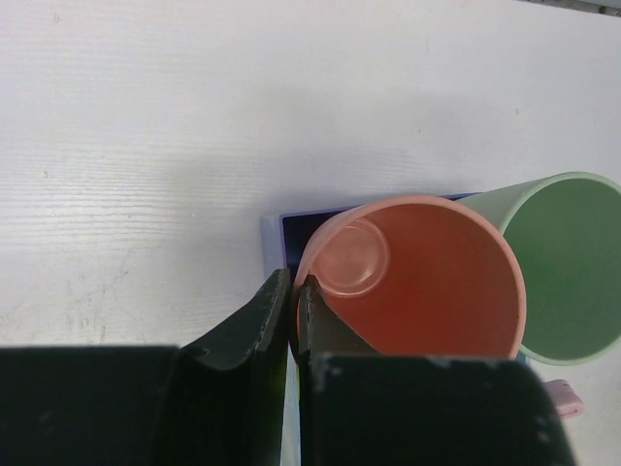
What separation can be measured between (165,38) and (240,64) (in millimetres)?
50

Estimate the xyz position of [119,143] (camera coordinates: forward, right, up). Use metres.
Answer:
(0.244, -0.122, 0.061)

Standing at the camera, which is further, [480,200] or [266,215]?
[266,215]

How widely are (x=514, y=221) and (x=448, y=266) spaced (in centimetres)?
8.8

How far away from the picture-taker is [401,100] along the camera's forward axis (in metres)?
0.30

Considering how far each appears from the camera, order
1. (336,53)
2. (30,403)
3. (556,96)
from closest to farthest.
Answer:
(30,403), (336,53), (556,96)

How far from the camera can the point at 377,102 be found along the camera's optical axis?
0.29 metres

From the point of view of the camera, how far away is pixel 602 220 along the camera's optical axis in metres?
0.18

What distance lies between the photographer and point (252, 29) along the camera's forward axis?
0.26 m

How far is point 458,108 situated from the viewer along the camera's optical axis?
31.3 cm

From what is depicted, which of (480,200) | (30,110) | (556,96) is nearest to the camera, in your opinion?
(480,200)

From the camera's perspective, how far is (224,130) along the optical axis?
10.33 inches

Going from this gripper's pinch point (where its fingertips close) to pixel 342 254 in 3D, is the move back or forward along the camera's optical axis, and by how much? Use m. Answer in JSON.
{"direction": "forward", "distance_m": 0.063}

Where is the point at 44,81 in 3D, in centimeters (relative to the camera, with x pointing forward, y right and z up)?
(23.0, -16.1, 9.5)

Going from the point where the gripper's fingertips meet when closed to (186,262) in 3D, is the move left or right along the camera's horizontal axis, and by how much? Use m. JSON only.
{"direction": "left", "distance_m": 0.079}

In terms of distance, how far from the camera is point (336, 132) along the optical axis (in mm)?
285

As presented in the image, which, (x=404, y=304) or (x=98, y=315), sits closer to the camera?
(x=404, y=304)

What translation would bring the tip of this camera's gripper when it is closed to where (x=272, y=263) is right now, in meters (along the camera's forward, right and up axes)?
(0.094, -0.018, 0.000)

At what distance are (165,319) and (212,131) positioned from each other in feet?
0.44

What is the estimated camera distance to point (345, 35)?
28.1 cm

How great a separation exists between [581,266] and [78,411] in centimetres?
23.2

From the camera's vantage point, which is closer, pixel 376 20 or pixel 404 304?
pixel 404 304

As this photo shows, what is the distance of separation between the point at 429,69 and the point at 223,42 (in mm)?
161

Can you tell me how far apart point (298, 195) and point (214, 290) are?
3.58 inches

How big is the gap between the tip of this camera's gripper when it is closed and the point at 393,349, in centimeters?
6.5

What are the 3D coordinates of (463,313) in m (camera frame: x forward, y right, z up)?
(0.162, 0.066, -0.032)

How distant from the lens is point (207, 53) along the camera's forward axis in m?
0.26
